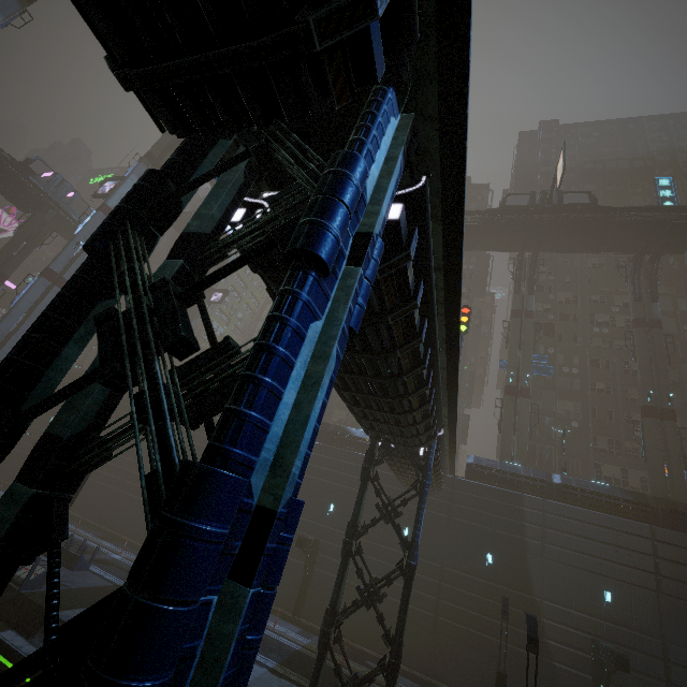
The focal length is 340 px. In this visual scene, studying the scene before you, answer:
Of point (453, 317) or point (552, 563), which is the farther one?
point (552, 563)

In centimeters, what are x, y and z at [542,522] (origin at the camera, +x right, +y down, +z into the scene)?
(1355, 1216, 2338)

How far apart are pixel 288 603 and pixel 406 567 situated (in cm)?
1704

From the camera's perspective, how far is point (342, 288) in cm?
362

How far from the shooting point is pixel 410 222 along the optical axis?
5.90 meters

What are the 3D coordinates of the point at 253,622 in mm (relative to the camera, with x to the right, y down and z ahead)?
(-645, 2004, 2471)

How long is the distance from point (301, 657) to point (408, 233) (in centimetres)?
2203

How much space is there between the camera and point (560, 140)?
58594mm

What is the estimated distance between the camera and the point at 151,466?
2.29m

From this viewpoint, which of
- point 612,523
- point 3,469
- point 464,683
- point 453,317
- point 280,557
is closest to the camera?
point 280,557

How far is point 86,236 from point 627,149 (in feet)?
255

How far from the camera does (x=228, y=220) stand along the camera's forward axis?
5.41 meters

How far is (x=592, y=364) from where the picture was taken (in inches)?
1522

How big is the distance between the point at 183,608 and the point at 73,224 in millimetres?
57332

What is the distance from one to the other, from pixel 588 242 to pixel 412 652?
38955 millimetres

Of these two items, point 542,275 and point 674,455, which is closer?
point 674,455

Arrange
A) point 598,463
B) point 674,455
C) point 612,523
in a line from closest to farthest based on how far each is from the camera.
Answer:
1. point 612,523
2. point 674,455
3. point 598,463

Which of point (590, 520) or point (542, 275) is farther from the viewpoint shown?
point (542, 275)

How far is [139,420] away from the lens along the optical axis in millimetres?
2404

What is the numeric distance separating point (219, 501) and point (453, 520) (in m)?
27.1

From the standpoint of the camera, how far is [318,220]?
2877mm

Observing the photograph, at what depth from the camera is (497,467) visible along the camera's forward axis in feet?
86.4

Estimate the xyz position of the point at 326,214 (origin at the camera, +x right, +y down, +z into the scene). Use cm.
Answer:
(-14, -110, 292)
